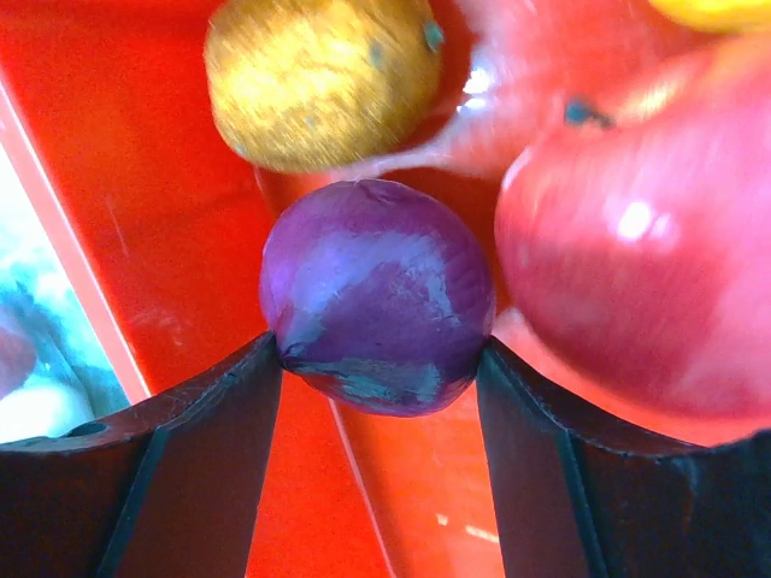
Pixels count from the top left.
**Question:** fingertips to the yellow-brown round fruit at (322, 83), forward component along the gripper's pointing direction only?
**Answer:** around 3.2 centimetres

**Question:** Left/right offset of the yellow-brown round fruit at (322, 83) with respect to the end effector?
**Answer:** left: 1.3 centimetres

